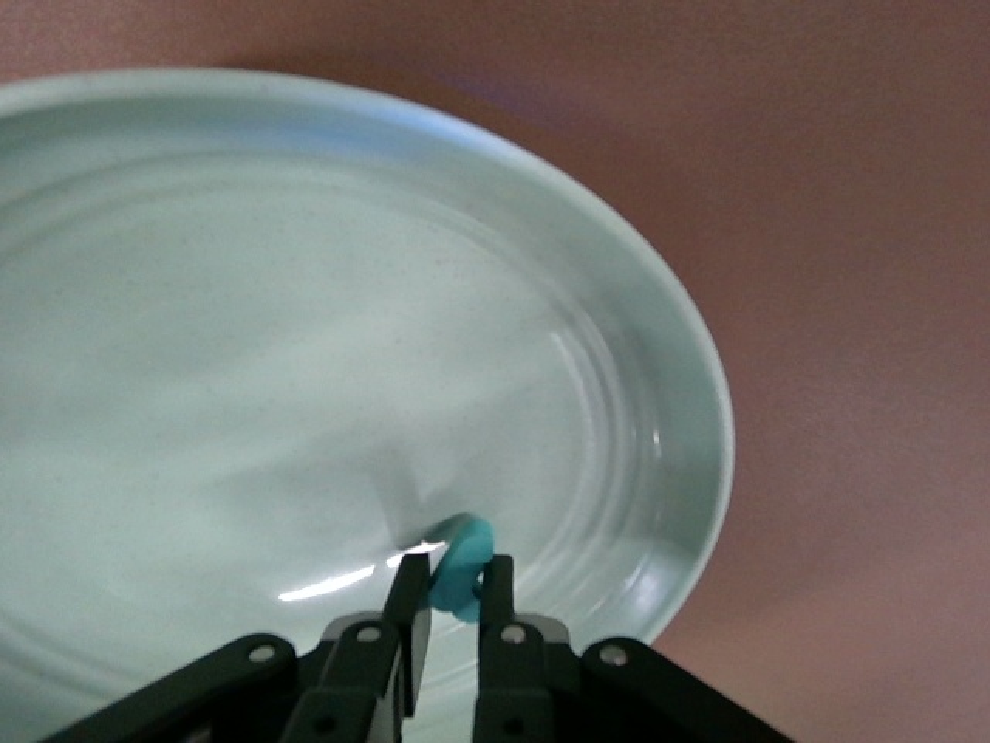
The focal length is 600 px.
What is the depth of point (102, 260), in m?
0.11
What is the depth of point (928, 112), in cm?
12.5
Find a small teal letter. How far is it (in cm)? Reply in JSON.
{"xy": [463, 561], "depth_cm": 15.2}
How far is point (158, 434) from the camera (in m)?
0.13
